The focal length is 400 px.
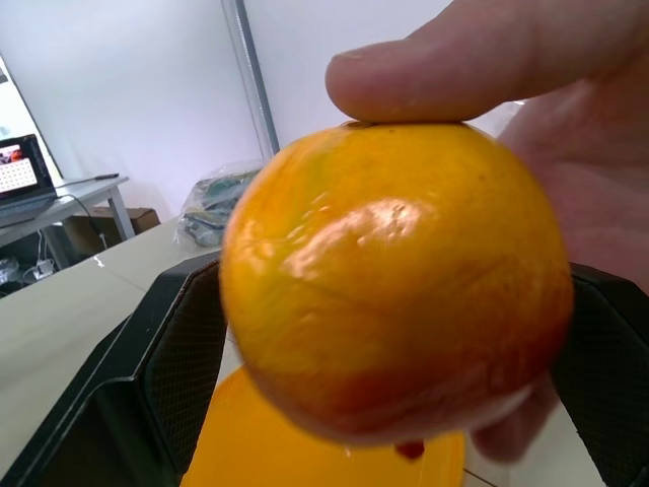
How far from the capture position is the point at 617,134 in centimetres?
9.6

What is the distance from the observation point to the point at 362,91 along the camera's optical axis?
75 mm

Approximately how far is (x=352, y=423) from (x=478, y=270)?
0.102ft

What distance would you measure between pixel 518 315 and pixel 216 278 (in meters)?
0.06

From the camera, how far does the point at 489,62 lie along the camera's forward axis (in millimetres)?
70

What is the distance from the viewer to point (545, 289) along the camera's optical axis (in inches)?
2.59

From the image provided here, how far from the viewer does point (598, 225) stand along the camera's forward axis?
96 millimetres

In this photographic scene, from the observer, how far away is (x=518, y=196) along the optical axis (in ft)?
0.22

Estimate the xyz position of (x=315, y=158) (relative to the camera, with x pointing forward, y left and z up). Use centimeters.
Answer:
(7.1, 0.1, 1.5)

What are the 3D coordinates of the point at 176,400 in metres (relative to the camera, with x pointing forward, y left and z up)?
(0.065, 0.023, -0.026)

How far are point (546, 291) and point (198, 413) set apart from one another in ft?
0.21

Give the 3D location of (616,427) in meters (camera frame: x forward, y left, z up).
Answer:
(0.067, -0.050, -0.031)

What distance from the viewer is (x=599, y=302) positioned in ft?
0.23

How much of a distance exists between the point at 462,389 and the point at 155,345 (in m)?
0.05

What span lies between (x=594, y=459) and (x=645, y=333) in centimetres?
2.8

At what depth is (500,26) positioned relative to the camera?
69 millimetres

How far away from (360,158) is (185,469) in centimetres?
6.1

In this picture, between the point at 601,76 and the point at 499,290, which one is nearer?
the point at 499,290

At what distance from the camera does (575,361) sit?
0.246 feet
